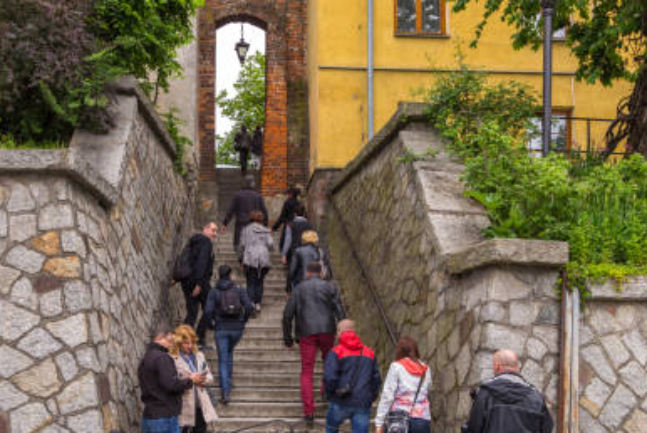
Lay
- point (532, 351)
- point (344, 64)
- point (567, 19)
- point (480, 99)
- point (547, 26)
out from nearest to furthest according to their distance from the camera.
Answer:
point (532, 351)
point (547, 26)
point (480, 99)
point (567, 19)
point (344, 64)

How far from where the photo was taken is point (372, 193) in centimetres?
1179

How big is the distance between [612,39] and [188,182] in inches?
293

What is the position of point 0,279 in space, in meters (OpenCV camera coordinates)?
(-2.69, 0.52, 7.14)

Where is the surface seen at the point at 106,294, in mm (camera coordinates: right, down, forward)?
(-1963, 703, 7728)

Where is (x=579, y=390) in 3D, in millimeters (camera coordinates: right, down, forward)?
(2131, 1445, 7080)

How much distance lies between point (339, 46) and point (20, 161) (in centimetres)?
990

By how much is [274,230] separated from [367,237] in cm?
316

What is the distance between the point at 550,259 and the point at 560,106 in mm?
9988

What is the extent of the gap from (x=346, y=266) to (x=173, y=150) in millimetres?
3165

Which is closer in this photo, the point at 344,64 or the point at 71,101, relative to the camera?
the point at 71,101

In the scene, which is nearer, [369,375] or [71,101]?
[369,375]

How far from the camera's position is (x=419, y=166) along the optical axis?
9479 mm

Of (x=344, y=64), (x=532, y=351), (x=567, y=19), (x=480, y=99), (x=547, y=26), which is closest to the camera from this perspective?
(x=532, y=351)

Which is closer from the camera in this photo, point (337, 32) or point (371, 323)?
point (371, 323)

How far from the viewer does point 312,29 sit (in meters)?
17.8

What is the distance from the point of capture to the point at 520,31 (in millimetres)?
12844

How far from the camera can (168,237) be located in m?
11.8

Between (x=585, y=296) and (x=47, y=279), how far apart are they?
455 cm

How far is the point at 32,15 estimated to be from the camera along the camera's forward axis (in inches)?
366

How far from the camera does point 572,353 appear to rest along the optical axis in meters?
7.00

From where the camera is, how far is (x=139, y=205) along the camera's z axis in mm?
9825

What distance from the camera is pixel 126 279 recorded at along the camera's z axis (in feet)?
28.4
